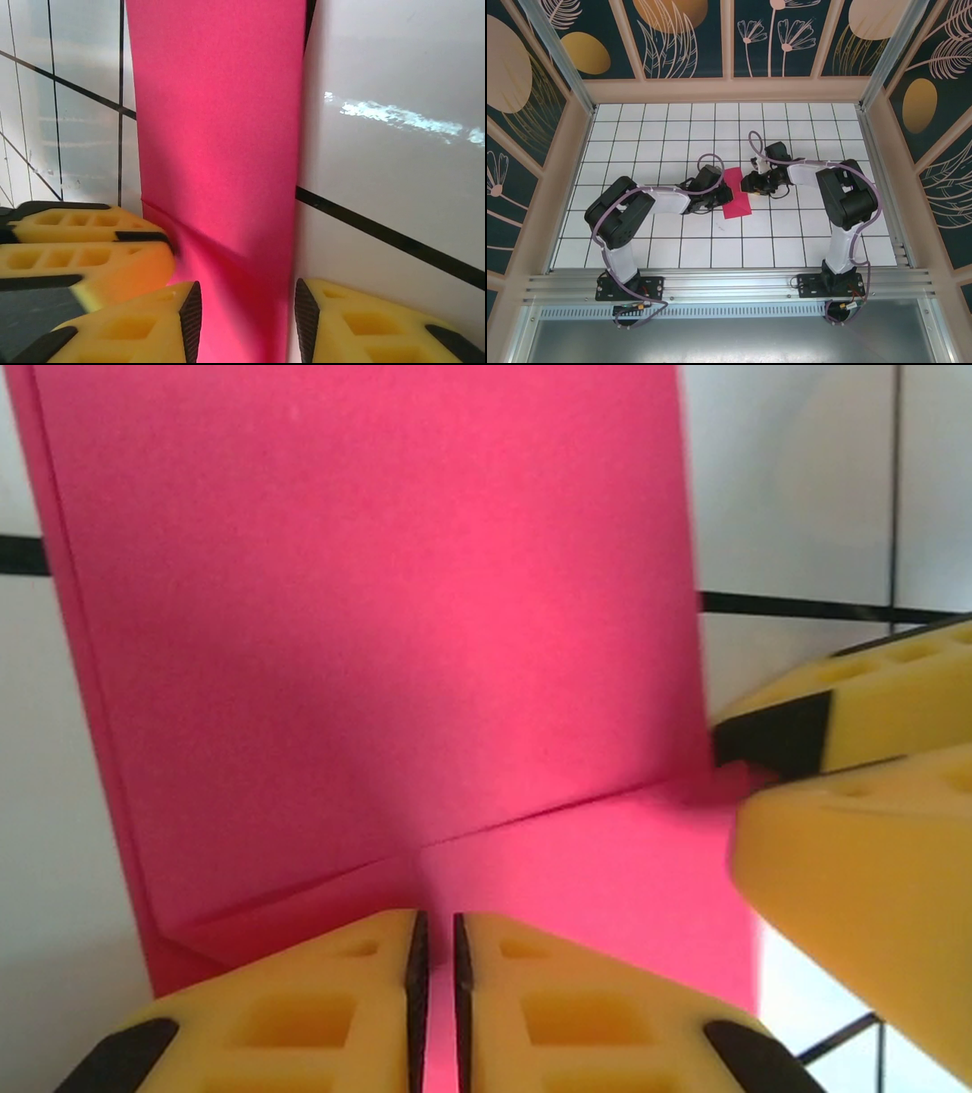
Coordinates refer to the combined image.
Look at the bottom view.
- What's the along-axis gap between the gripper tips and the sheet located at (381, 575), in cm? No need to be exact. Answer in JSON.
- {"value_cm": 2}
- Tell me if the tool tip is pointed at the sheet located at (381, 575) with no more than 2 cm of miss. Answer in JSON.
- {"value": false}
